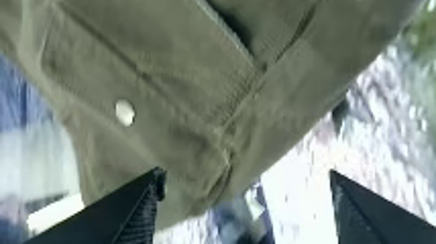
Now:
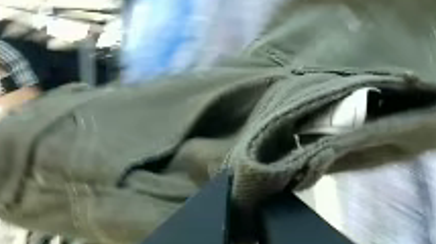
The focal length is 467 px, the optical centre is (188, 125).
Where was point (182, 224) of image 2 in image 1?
on the gripper
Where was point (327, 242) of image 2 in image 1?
on the gripper
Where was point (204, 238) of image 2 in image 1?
on the gripper
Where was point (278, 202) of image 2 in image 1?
on the gripper
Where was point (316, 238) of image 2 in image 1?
on the gripper
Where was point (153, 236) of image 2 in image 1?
on the gripper
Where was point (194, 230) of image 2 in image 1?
on the gripper
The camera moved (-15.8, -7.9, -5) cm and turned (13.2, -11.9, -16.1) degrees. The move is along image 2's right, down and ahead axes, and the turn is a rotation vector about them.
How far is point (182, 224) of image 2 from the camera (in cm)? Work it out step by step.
Match in image 1: it moves with the camera, so can't triangulate
Estimated depth ~ 11.9 cm
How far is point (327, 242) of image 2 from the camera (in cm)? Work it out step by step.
Match in image 1: it moves with the camera, so can't triangulate
Estimated depth ~ 10.9 cm
